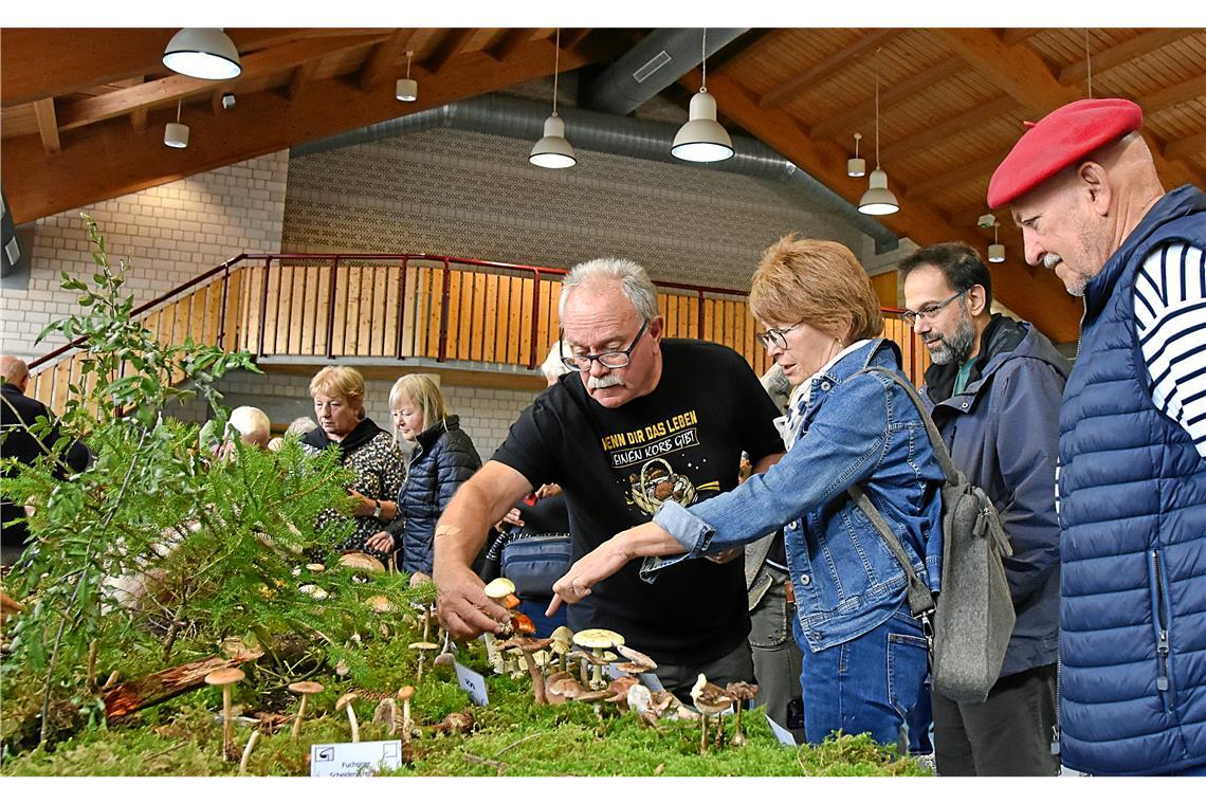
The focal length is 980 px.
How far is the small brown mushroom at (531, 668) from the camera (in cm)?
167.4
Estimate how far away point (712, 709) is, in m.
1.410
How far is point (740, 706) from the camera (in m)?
1.430
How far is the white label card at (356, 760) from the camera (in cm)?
120.6
